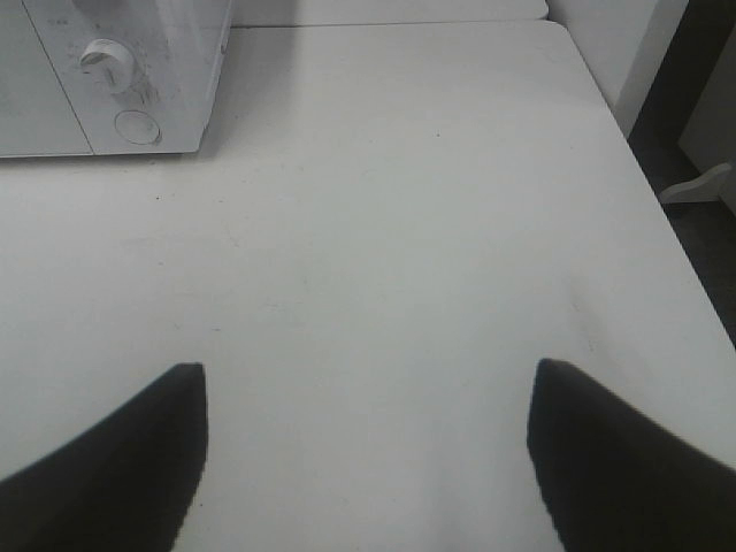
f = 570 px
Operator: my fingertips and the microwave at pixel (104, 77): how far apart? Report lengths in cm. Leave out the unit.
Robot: 40.5
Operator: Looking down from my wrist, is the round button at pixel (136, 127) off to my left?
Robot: yes
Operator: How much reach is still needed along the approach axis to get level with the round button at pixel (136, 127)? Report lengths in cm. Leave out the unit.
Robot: 40.0
